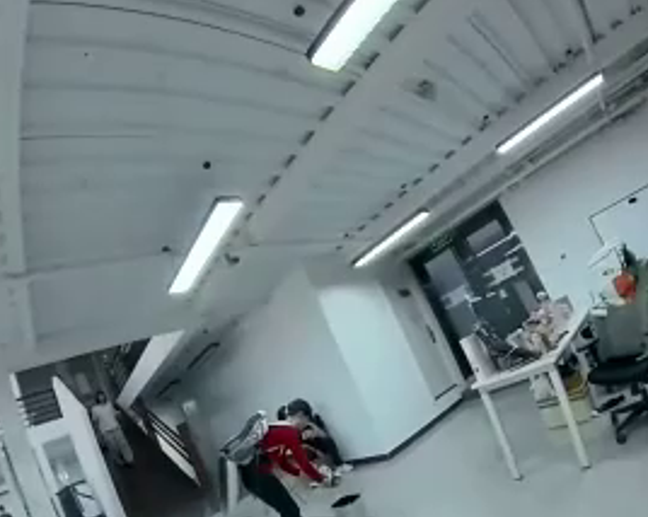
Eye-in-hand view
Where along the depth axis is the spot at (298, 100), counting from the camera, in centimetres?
Depth: 255.2 centimetres.
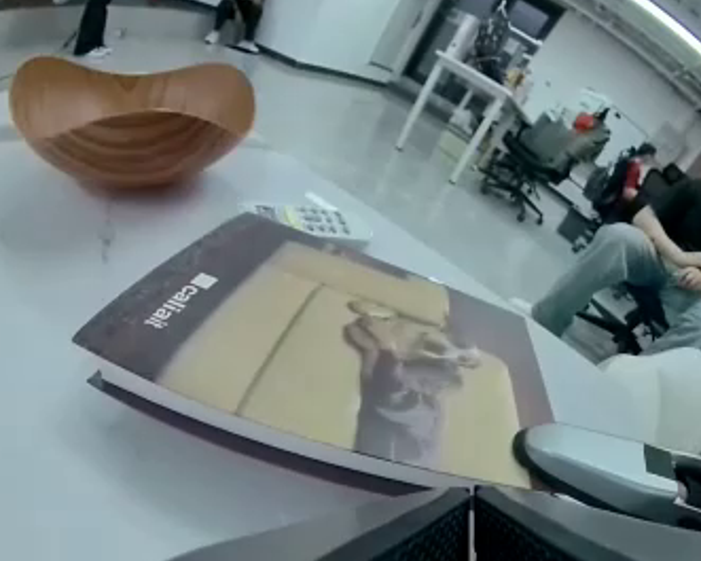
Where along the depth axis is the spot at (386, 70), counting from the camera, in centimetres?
Depth: 484.6 centimetres.
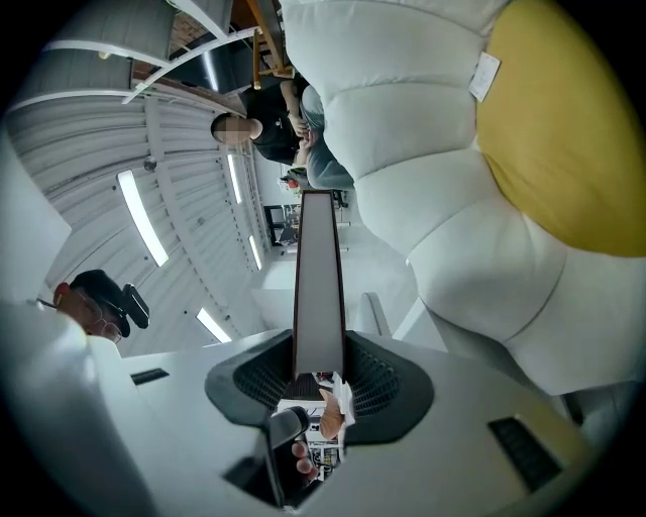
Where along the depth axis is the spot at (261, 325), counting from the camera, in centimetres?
Depth: 535.9 centimetres.
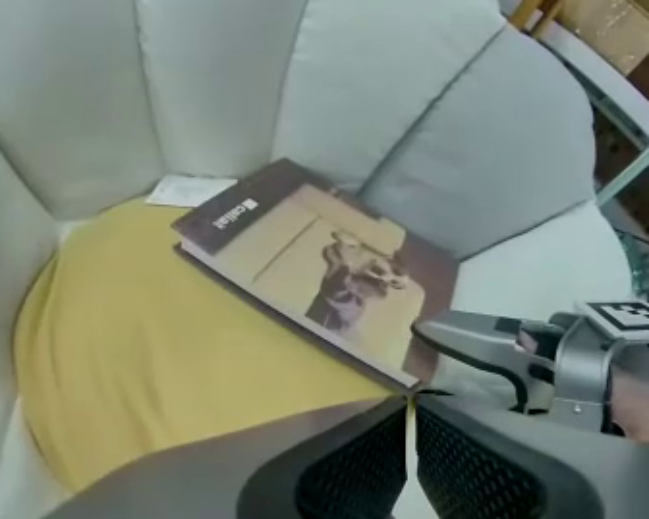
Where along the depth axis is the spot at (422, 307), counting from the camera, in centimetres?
Depth: 23.6 centimetres.
